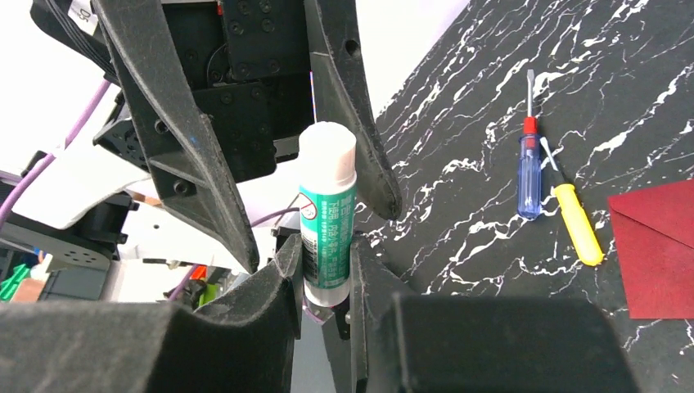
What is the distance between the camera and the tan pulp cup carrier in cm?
tan pulp cup carrier not found
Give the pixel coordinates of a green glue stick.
[327, 222]
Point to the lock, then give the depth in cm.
no lock in this image
